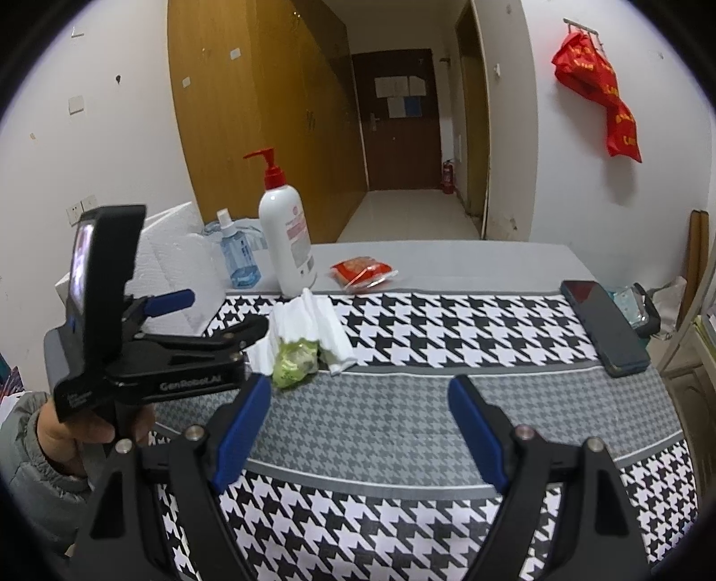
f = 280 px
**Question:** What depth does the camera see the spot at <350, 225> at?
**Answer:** About 263 cm

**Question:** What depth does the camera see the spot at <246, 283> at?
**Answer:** About 41 cm

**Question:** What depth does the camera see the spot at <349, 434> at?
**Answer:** About 20 cm

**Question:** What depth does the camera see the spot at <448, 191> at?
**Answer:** About 319 cm

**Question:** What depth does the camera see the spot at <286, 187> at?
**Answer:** About 30 cm

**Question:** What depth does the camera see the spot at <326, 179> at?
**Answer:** About 204 cm

